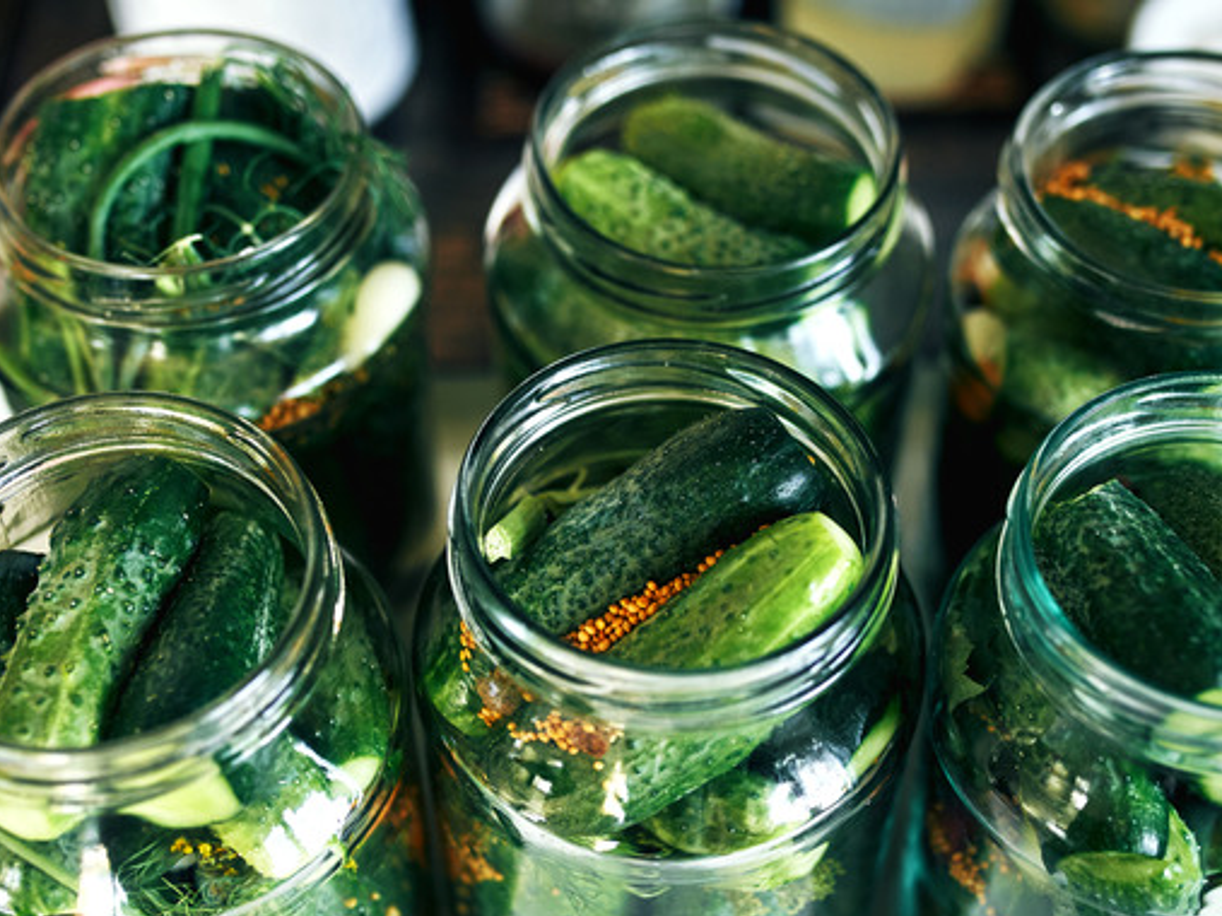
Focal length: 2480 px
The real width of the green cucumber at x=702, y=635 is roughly 1.3 in.
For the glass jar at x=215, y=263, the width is 3.8 in.
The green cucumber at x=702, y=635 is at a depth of 18.6 in.
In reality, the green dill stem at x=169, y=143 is 0.2 in wide.
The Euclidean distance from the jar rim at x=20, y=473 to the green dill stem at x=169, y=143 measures 3.3 in.
